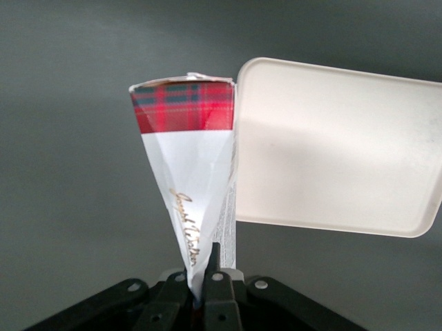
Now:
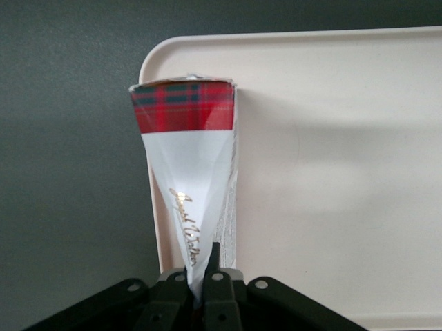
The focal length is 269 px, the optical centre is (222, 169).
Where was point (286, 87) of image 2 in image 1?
[310, 92]
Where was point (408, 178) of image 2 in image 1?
[362, 149]
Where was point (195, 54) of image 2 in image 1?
[270, 67]
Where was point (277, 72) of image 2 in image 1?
[307, 83]
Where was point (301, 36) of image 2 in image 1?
[322, 68]
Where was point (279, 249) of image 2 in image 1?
[290, 178]
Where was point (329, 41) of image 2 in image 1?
[335, 73]
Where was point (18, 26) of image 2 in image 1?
[184, 37]
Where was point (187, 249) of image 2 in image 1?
moved
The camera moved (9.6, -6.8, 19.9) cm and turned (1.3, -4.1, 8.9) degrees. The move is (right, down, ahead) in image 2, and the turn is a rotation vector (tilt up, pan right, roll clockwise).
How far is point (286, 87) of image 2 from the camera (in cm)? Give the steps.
Same point in image 1: (310, 92)
Lens distortion: small
Without the rotation = (310, 92) rotated by (-1.3, 4.1, -8.9) degrees = (318, 82)
Parallax in x = 318 - 286 = 32 px
Pixels from centre = 318 - 222 = 96 px
Depth = (focal length * move right - pixels from centre * move ahead) / parallax = (269 * 9.6 - 96 * 19.9) / 32 = (2582.4 - 1910.4) / 32 = 672 / 32 = 21.0 cm
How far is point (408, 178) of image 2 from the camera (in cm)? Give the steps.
Same point in image 1: (362, 149)
Lens distortion: small
Without the rotation = (362, 149) rotated by (-1.3, 4.1, -8.9) degrees = (382, 131)
Parallax in y = 131 - 178 = -47 px
Pixels from centre = 131 - 169 = -38 px
Depth = (focal length * move down - pixels from centre * move ahead) / parallax = (269 * (-6.8) - (-38) * 19.9) / (-47) = (-1829.2 - (-756.2)) / (-47) = -1073 / (-47) = 22.8 cm
